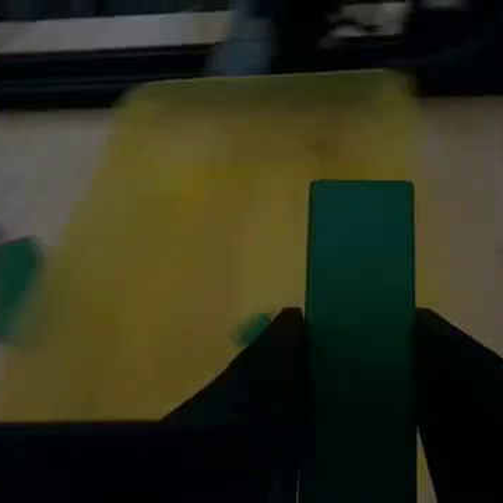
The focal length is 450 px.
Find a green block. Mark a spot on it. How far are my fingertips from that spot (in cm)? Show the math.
Where the fingertips would meet: pixel (360, 334), depth ≈ 11.0 cm
Green block: pixel (358, 468), depth ≈ 8.2 cm
Forward = object depth - fingertip depth = 8.2 - 11.0 = -2.8 cm
Right of the fingertips ≈ -0.3 cm
Down from the fingertips ≈ 2.0 cm
Distance = √(forward² + right² + down²) = √((-2.8)² + (-0.3)² + 2.0²) = 3.5 cm
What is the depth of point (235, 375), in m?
0.073
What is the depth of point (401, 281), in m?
0.089
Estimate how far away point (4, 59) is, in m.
0.466
